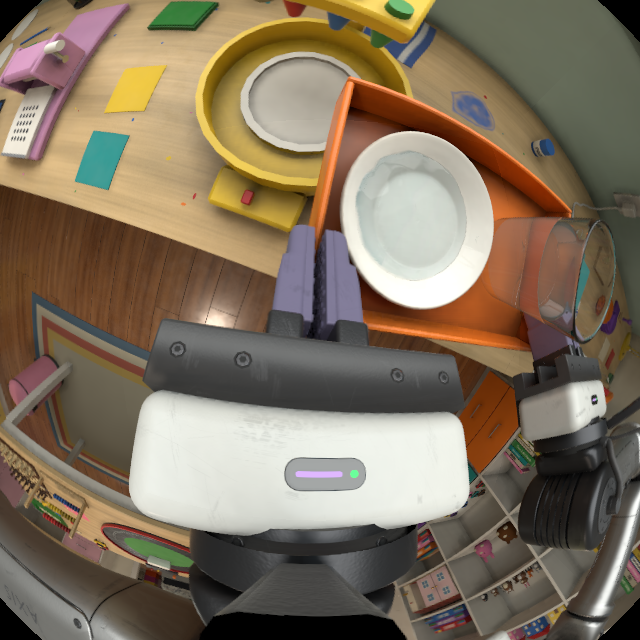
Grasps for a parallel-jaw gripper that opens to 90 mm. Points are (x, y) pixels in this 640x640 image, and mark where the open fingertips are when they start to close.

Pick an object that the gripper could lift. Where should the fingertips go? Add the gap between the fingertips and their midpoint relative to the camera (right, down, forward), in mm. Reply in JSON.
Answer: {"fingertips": [[534, 135], [542, 161]], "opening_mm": 56, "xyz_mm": [435, -341, 290]}

